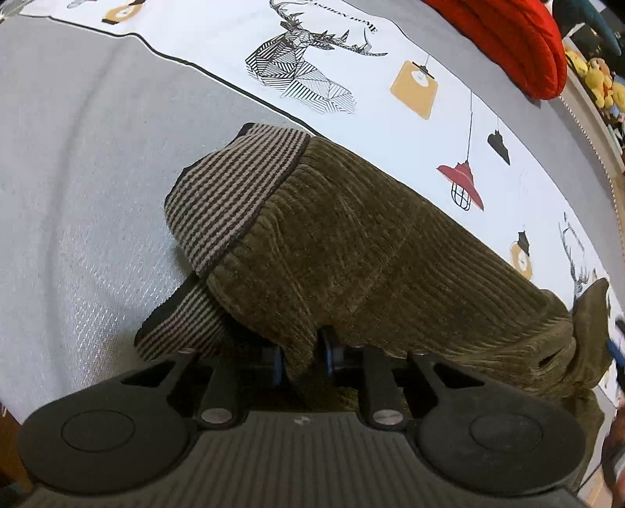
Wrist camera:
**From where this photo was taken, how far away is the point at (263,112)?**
approx. 222 millimetres

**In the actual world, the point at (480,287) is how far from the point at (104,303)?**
approx. 240 millimetres

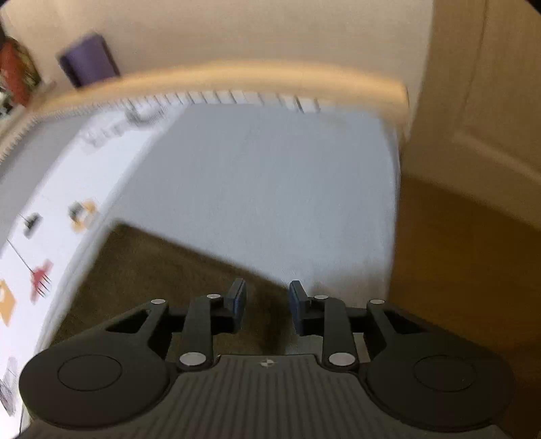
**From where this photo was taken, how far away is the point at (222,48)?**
approx. 673 millimetres

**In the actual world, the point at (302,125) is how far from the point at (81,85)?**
approx. 1005 millimetres

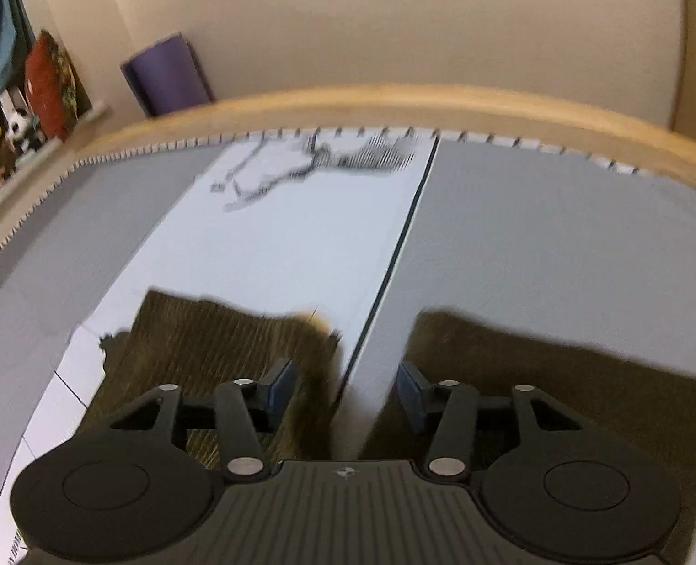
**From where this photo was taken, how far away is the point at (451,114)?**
approx. 360 millimetres

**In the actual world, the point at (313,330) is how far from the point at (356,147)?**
approx. 258 millimetres

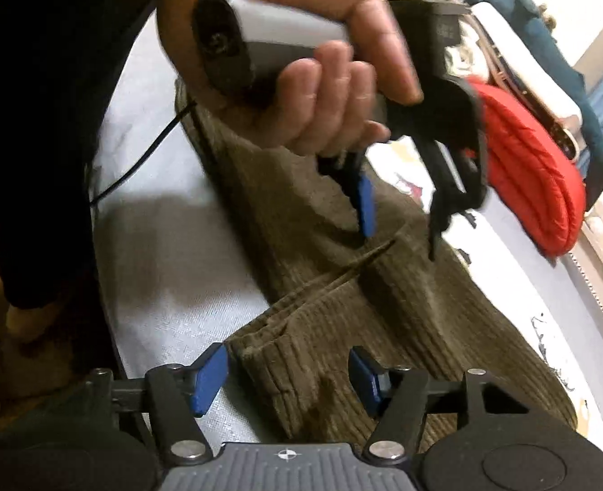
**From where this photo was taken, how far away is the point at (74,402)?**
approx. 63 millimetres

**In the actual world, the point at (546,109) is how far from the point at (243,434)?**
approx. 1059 millimetres

